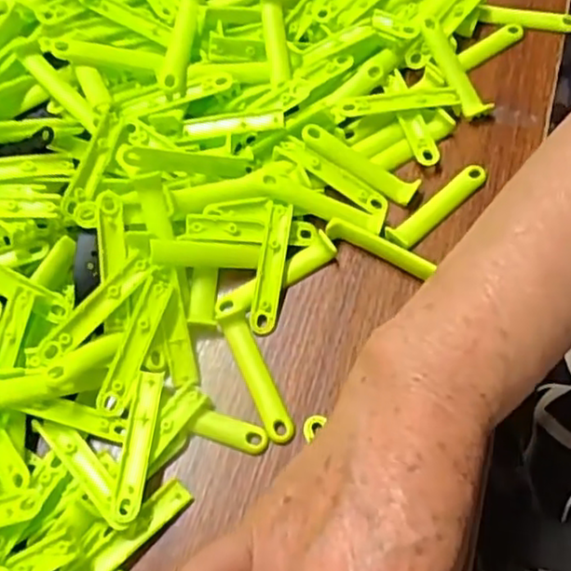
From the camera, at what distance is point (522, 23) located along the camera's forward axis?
0.461m

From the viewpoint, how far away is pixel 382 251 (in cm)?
39.1

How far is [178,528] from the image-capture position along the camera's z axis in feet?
1.100

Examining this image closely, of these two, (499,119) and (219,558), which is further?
(499,119)

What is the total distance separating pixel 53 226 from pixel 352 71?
0.212m

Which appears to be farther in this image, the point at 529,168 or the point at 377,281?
the point at 377,281

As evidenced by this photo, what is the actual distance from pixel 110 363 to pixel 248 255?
0.097 metres

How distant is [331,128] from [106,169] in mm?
137

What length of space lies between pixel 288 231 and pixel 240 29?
0.488 feet

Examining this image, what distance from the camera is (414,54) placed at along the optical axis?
442 millimetres

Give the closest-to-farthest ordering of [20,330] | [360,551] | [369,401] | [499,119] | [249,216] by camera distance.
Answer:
[360,551] < [369,401] < [20,330] < [249,216] < [499,119]

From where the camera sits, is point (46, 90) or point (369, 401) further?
point (46, 90)

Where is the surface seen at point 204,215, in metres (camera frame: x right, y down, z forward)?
(-0.046, -0.039, 0.383)

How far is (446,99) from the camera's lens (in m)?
0.425

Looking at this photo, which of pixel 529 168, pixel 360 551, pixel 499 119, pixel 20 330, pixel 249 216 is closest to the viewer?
pixel 360 551

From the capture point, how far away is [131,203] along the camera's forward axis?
383 millimetres

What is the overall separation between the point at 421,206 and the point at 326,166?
2.43 inches

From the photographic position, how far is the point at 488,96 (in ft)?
1.438

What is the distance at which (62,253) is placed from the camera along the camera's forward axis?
14.73 inches

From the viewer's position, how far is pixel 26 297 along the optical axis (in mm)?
355

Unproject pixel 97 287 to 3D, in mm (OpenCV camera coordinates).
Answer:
(-99, 1, 358)

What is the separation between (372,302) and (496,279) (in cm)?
11.4

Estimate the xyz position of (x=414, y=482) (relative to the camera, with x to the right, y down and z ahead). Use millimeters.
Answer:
(48, 73, 252)
